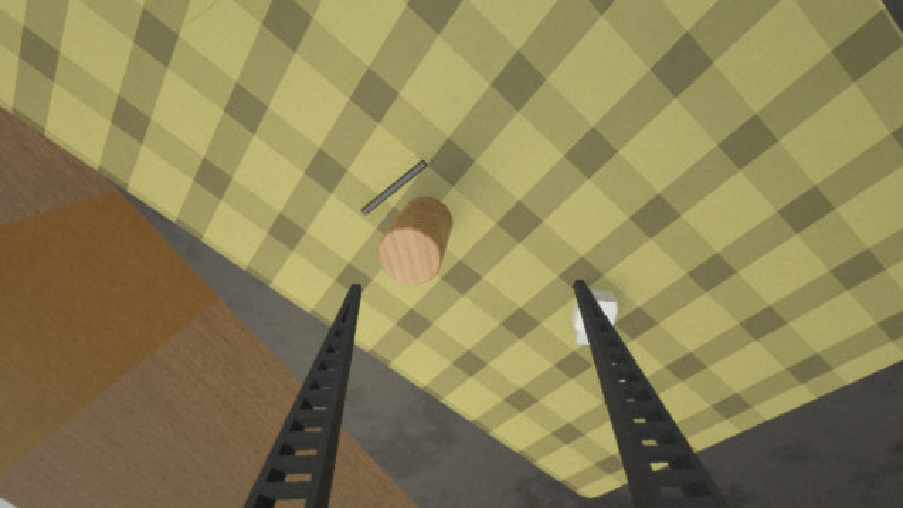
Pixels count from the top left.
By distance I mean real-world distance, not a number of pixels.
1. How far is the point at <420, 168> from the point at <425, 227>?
~5cm
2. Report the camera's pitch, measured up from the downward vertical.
~28°
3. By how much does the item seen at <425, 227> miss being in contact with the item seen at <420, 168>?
~1cm
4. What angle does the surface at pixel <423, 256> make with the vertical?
~90°
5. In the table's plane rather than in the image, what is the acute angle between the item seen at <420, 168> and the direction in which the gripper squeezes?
~38°
